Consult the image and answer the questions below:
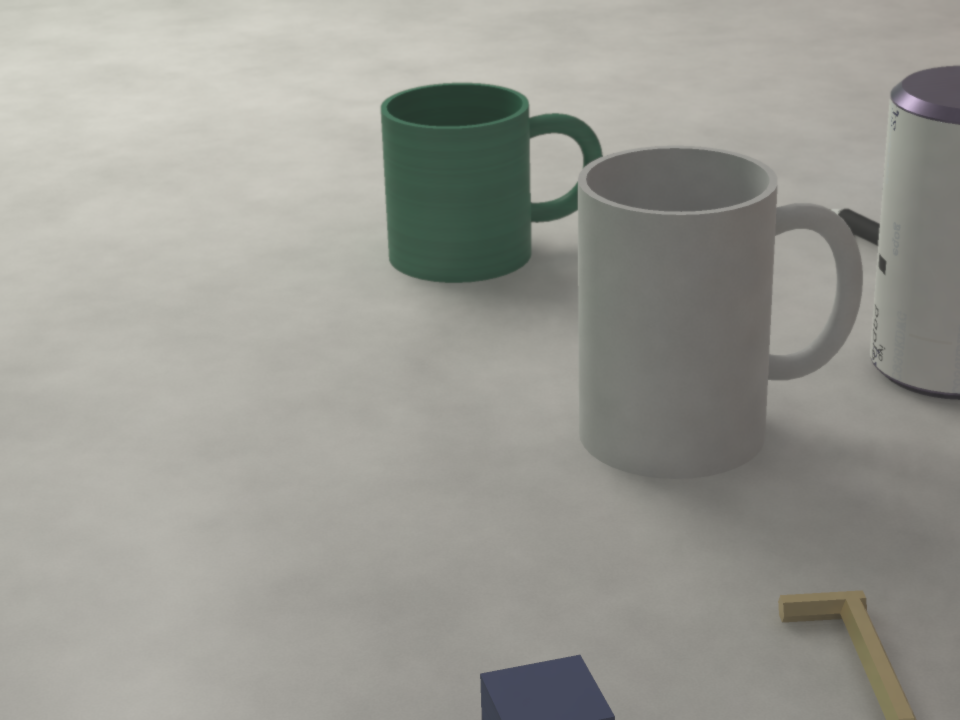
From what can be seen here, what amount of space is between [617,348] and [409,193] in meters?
0.206

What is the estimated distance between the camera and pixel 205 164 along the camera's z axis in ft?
3.234

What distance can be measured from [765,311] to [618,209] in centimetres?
7.3

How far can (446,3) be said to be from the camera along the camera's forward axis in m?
1.290

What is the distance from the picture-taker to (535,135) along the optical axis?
0.832 m

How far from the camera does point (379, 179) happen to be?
956 mm

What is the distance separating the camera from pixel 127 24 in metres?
1.262

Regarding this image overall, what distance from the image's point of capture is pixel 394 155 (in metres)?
0.812

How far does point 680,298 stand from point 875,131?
0.427 metres

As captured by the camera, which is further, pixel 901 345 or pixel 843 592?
pixel 901 345

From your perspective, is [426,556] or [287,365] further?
[287,365]

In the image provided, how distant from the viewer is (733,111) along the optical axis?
104.4cm

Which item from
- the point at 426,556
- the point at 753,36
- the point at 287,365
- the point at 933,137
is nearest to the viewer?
the point at 426,556

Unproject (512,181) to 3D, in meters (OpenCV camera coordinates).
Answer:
(0.015, -0.084, 0.815)

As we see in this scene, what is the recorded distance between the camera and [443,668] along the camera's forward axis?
1.810 feet

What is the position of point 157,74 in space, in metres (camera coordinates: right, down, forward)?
(-0.213, -0.188, 1.147)

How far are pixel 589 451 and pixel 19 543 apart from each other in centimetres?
21.6
